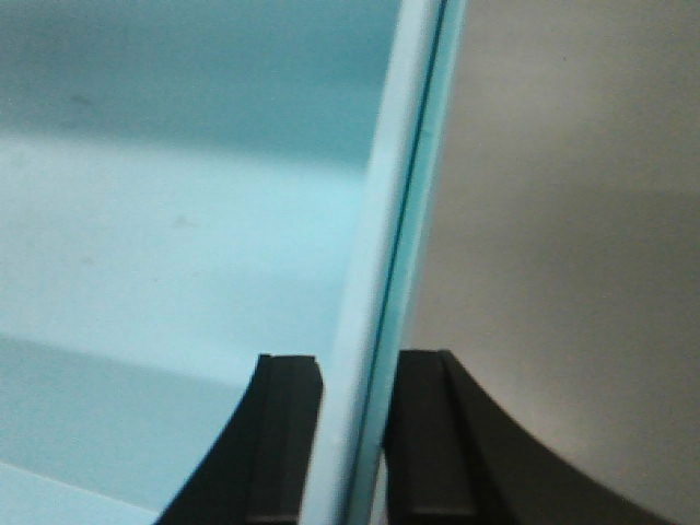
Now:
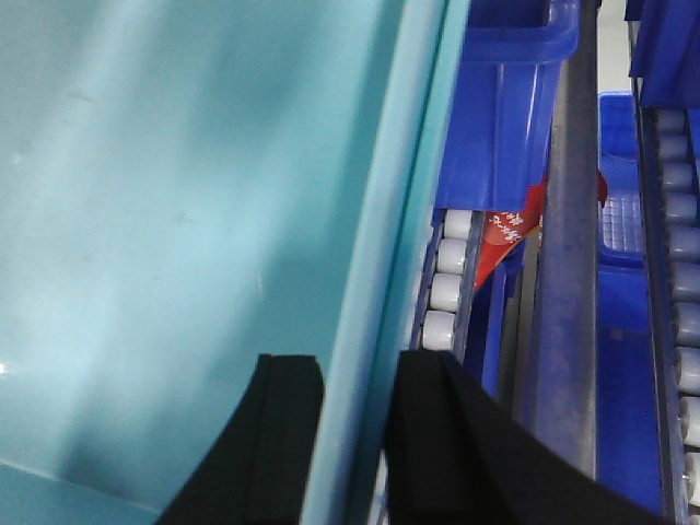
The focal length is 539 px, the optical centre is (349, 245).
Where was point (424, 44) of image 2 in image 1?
[424, 50]
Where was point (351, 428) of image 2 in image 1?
[352, 431]
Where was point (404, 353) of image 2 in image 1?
on the gripper
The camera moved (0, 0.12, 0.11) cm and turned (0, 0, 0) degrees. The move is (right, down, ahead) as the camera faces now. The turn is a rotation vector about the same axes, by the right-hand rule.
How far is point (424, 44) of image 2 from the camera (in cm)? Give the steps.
In image 1: (424, 50)
Lens distortion: small
With the camera's turn undone = (424, 50) rotated by (0, 0, 0) degrees = (424, 50)
Parallax in y = 50 - 44 = 6 px, too small to triangulate
Estimated depth ~ 13.0 cm
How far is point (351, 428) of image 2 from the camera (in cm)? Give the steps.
In image 1: (352, 431)
Lens distortion: small
With the camera's turn undone = (352, 431) rotated by (0, 0, 0) degrees = (352, 431)
Parallax in y = 431 - 428 = 3 px, too small to triangulate
Estimated depth ~ 10.3 cm
